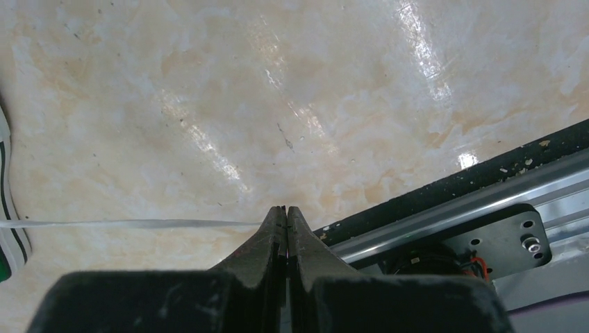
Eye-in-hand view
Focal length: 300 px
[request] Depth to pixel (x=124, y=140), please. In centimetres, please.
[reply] 23.3
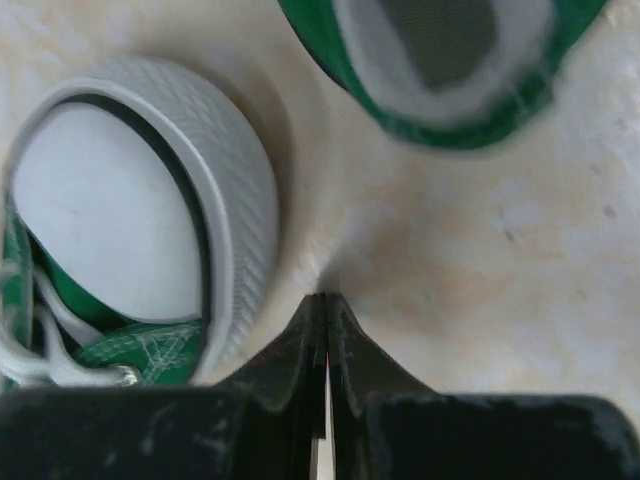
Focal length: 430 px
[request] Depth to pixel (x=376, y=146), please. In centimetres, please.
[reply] 12.3
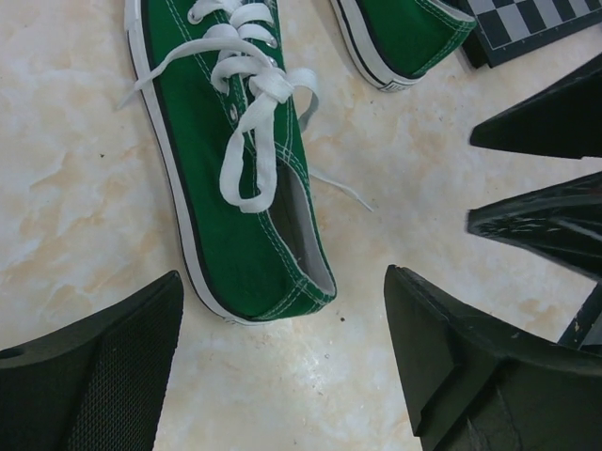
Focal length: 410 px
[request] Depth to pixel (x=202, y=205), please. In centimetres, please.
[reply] 20.7
